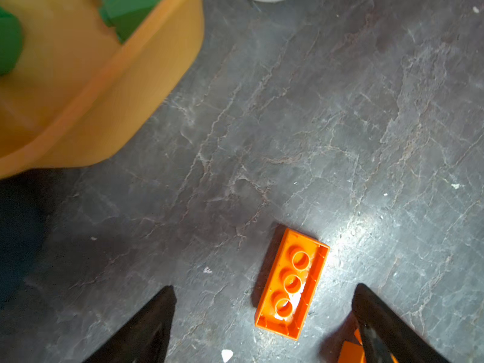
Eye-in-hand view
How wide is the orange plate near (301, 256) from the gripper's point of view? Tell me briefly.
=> Best guess: 0.034m.
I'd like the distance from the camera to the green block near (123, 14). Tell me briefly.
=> Maybe 0.111m.
